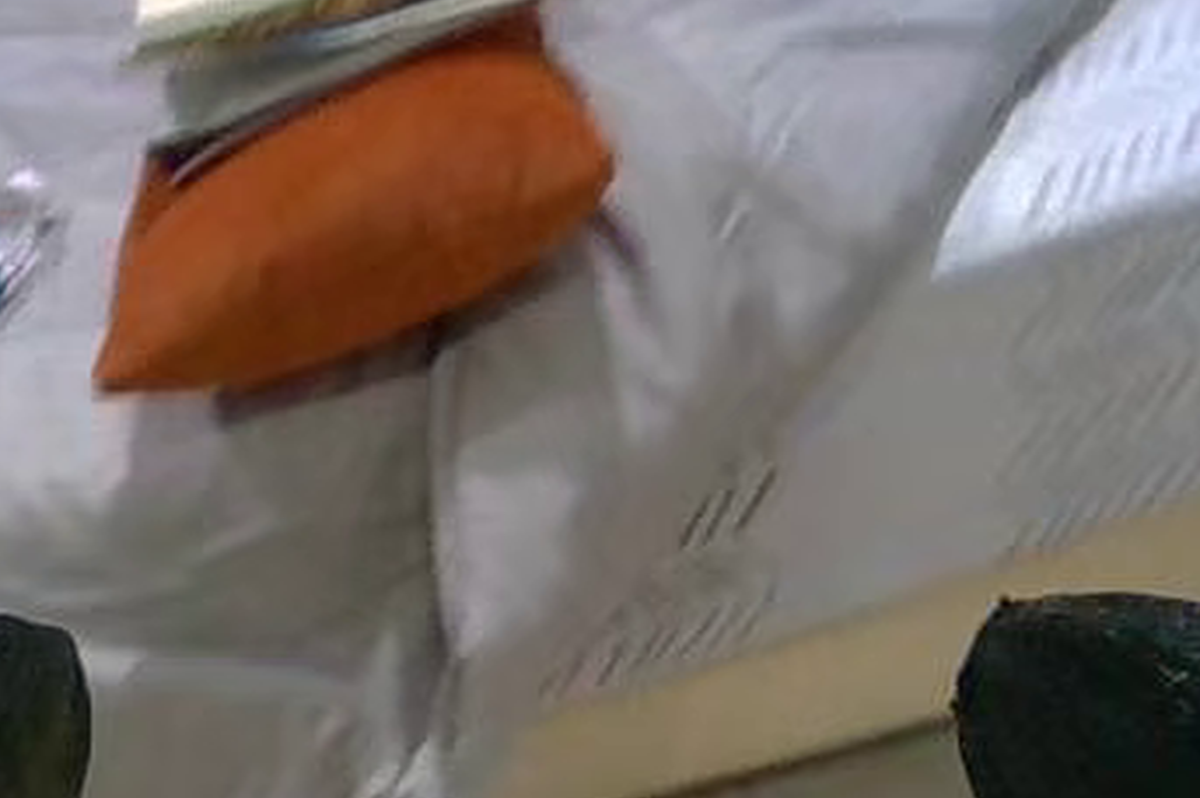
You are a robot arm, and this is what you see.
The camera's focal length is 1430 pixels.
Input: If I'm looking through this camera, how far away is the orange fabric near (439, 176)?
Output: about 58.4 centimeters
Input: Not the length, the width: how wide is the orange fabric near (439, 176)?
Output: about 9.9 centimeters
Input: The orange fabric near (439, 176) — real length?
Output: about 22.2 centimeters
